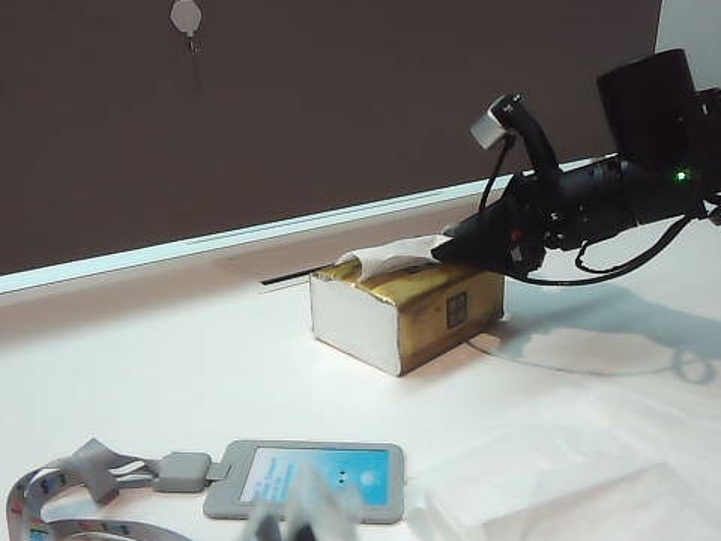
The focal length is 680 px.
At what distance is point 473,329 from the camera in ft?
1.88

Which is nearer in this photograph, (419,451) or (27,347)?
(419,451)

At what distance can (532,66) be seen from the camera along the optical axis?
964 millimetres

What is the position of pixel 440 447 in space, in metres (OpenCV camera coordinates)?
(0.050, 0.110, 0.426)

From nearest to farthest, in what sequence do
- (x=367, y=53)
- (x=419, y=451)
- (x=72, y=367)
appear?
1. (x=419, y=451)
2. (x=72, y=367)
3. (x=367, y=53)

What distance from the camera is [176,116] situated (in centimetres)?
70.1

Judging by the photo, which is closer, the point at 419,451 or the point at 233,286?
the point at 419,451

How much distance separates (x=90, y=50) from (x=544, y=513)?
21.95 inches

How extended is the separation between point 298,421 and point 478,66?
0.62 meters

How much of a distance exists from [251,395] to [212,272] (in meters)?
0.26

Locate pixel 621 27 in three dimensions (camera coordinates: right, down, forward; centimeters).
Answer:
(39.3, -36.7, 104.3)

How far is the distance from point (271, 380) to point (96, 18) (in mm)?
383

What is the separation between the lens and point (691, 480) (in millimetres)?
385

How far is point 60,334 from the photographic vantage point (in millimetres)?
585

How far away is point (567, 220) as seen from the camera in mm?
510

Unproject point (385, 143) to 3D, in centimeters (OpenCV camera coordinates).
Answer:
(3.1, -16.1, 86.3)

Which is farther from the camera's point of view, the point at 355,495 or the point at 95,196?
the point at 95,196

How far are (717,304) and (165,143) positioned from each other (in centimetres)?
55.3

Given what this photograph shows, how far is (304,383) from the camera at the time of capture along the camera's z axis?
0.50 metres

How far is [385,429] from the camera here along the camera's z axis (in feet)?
1.46

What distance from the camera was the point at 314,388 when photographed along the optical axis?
0.49 m

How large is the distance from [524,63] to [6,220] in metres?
0.69

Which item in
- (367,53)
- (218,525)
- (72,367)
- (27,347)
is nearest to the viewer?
(218,525)
